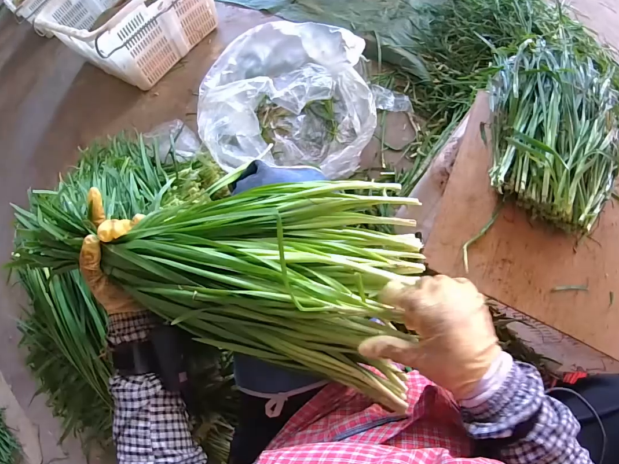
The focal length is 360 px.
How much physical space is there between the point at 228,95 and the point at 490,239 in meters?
0.646

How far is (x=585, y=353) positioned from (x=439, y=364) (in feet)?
1.864

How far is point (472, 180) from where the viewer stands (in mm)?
495

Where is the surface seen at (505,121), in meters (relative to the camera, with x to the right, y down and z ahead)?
(0.307, -0.187, 0.488)

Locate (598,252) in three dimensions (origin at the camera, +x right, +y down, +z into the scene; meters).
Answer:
(0.477, 0.015, 0.445)

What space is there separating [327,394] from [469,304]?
192mm

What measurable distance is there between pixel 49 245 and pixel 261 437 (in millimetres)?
360

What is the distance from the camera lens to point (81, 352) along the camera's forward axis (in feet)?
1.403

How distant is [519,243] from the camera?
46.0 centimetres

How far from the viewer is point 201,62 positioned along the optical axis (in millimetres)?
1147

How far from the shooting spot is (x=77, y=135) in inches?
48.23

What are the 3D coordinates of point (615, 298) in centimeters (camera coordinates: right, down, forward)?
(51.0, 9.1, 42.1)

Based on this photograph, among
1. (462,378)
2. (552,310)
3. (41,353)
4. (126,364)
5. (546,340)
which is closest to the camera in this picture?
(462,378)

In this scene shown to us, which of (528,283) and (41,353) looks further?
(41,353)

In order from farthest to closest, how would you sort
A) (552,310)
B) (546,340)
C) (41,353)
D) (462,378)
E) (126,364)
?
(546,340) → (41,353) → (552,310) → (126,364) → (462,378)

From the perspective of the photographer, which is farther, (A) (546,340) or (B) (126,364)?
(A) (546,340)

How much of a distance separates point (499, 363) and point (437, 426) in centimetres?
9.8

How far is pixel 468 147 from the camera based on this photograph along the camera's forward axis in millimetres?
511

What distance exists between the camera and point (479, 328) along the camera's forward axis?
274mm

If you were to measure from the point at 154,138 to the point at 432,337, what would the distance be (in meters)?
0.901

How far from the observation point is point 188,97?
3.698 feet

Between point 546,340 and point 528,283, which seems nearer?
point 528,283

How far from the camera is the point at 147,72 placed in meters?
1.047
